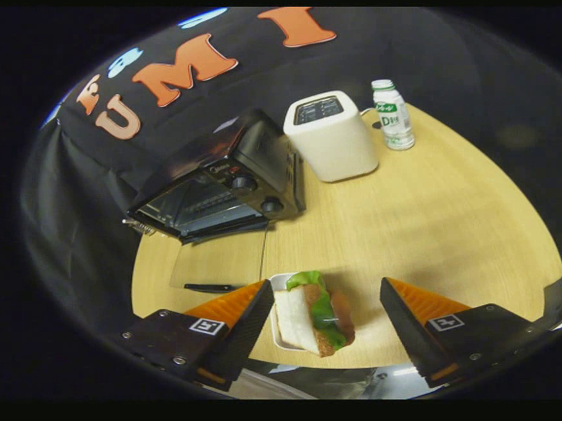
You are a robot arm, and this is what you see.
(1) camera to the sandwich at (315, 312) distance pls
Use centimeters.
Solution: About 14.9 centimeters.
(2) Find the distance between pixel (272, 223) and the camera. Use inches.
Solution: It's about 15.9 inches away.
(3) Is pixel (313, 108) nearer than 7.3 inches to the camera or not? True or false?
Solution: False
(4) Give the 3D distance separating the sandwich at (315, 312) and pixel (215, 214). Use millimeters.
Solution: My estimate is 384 millimeters.
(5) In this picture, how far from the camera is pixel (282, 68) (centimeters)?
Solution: Maybe 46.8 centimeters.
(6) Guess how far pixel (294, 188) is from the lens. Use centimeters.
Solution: The camera is 36.8 centimeters from pixel (294, 188).
